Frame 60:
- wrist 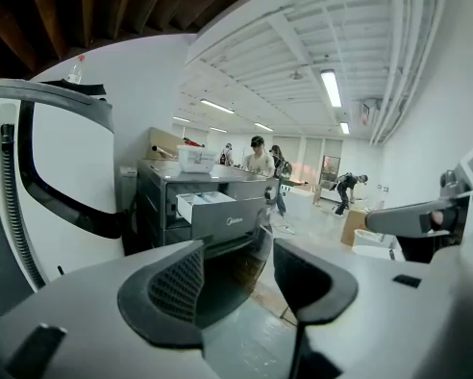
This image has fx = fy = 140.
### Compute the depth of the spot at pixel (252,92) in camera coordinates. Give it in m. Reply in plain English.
The camera is 2.93 meters from the spot at pixel (252,92).

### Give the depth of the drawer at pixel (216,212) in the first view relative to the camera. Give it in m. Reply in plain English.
I'd estimate 0.29 meters.

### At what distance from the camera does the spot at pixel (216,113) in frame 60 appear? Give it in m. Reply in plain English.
Depth: 4.32 meters.

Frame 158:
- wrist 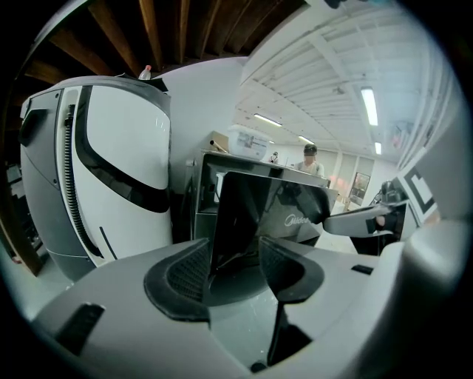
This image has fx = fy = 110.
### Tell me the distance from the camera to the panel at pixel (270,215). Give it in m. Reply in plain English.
Approximately 0.11 meters.

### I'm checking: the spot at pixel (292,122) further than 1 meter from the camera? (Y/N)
Y.

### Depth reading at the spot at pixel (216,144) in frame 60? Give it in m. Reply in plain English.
Somewhere near 5.03 meters.

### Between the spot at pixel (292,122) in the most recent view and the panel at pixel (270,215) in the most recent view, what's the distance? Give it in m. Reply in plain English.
Straight line: 4.56 meters.

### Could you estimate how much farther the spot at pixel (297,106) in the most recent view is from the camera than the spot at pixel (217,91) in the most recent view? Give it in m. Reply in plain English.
It's 1.12 meters deeper.

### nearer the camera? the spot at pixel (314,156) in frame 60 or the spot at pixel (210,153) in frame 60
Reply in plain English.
The spot at pixel (210,153) in frame 60 is nearer.

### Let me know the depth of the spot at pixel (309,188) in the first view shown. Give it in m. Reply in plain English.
4.40 meters or so.

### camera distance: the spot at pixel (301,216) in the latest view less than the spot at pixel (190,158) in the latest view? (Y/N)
Y.

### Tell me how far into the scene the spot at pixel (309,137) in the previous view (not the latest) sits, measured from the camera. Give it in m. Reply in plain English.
Somewhere near 4.50 meters.

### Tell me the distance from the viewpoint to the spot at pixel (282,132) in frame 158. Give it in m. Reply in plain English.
It's roughly 4.42 meters from the lens.

